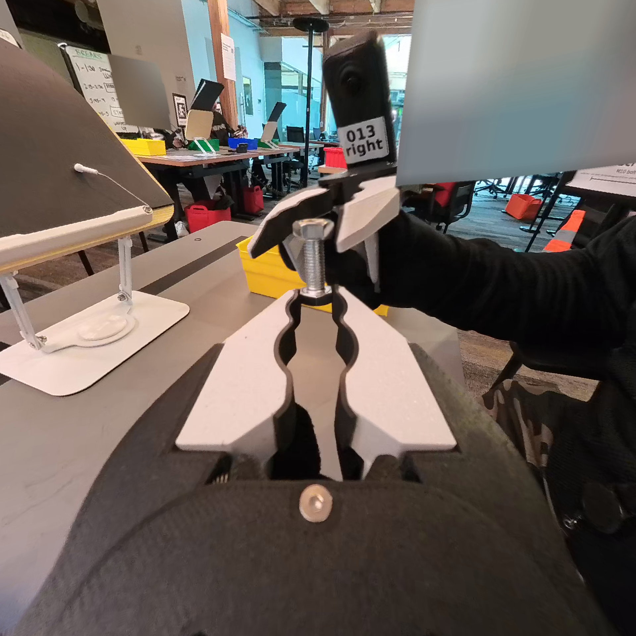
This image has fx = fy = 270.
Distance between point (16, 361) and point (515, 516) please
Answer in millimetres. 553 millimetres
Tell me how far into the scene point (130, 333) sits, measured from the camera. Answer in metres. 0.429 metres
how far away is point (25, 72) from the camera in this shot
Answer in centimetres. 37.0 centimetres
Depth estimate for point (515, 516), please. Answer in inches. 2.0 inches
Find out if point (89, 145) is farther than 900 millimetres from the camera no
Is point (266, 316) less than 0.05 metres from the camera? no
